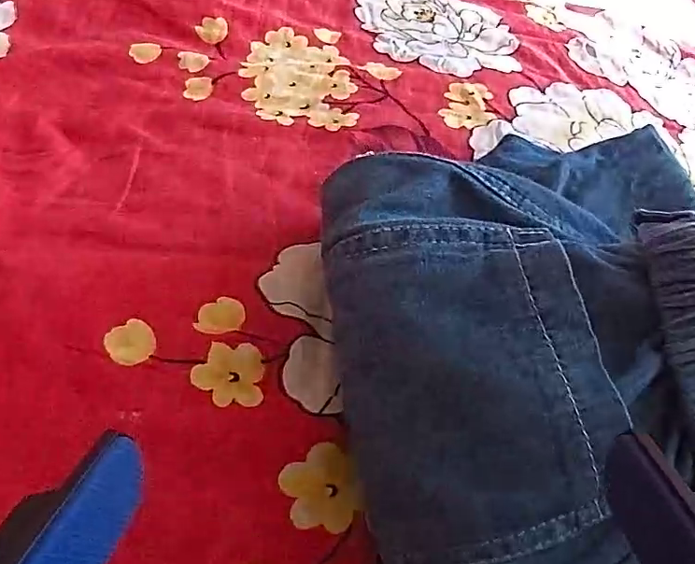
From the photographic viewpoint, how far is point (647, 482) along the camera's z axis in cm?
8.6

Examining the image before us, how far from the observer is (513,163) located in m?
0.246

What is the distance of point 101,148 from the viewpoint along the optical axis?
9.63 inches

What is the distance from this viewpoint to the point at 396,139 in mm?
274

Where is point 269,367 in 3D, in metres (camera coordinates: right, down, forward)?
(-0.025, 0.028, 0.185)

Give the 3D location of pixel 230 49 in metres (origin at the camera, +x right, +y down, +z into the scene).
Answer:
(-0.066, -0.130, 0.300)

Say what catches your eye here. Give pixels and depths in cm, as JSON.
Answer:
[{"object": "pants", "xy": [522, 421], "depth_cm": 13.9}, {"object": "red flowered blanket", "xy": [24, 246], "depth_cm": 20.0}]

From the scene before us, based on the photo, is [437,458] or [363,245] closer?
[437,458]

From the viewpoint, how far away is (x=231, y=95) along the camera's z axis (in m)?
0.280

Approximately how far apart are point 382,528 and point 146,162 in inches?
7.27

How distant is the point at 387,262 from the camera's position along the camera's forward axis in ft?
0.552

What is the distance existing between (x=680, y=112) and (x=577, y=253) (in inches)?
11.17

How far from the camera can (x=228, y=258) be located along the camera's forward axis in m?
0.212

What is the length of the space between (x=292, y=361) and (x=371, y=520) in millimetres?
60

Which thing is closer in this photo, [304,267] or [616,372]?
[616,372]

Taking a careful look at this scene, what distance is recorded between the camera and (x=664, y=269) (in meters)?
0.158

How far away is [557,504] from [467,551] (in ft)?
0.084

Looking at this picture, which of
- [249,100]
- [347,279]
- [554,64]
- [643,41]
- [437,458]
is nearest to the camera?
[437,458]
